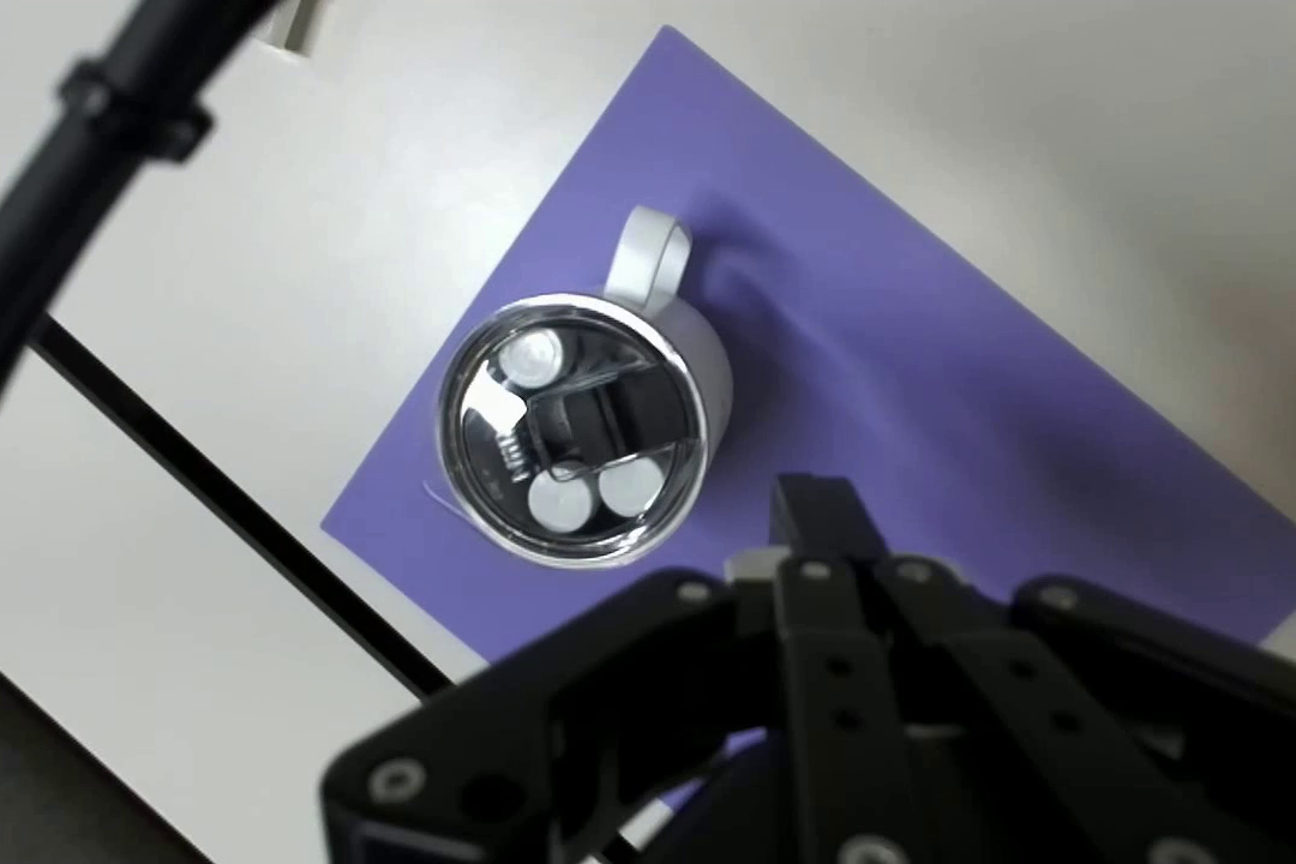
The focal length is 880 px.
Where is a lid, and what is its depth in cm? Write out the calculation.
Position in the image: (571, 400)
Edges: (573, 294), (573, 567)
Apparent size = 567 - 294 = 273 px
Actual size ≈ 8.6 cm
Distance from the camera = focal length × actual size / apparent size = 880 × 8.6 / 273 = 27.7 cm
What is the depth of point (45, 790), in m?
0.45
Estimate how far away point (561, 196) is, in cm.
35.1
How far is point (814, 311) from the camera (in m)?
0.34
